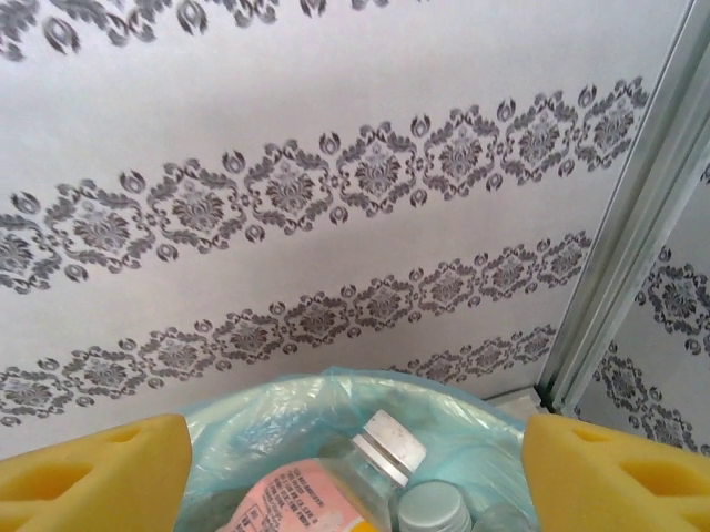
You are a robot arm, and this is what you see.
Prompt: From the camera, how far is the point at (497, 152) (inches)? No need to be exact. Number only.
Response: 12

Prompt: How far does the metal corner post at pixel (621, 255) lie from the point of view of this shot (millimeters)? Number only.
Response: 381

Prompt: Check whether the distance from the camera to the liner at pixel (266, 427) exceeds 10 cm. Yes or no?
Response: Yes.

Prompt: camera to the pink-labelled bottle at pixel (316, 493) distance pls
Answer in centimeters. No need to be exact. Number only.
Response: 18

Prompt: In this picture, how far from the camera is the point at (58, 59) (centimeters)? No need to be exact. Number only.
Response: 21

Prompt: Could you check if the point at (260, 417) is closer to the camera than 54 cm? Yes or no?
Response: Yes.

